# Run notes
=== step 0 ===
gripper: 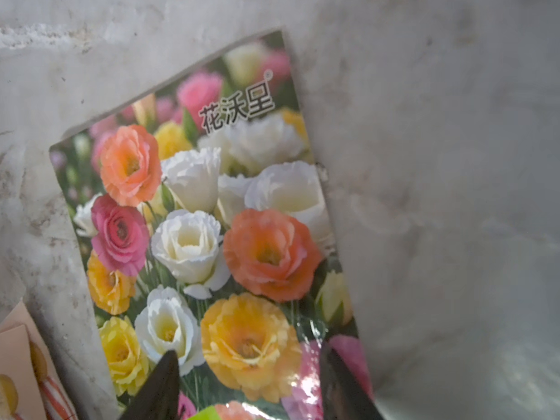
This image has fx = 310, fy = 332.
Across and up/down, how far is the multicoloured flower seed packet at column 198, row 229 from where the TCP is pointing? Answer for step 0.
In the wrist camera view, aligning the jaws with the multicoloured flower seed packet at column 198, row 229 takes a move of 2.0 cm left and 2.7 cm up.
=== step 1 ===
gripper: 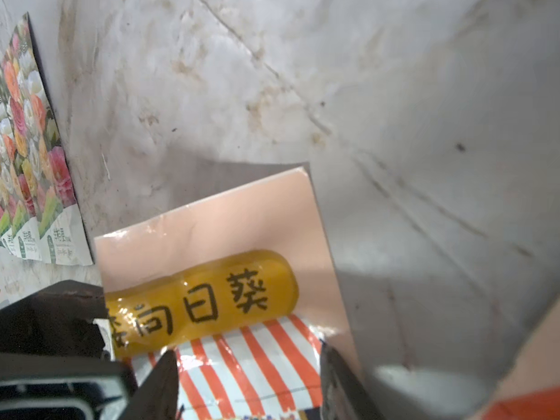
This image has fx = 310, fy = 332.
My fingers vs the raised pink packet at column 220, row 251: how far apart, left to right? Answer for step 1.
To be in line with the raised pink packet at column 220, row 251, the fingertips should slide 1.0 cm left.
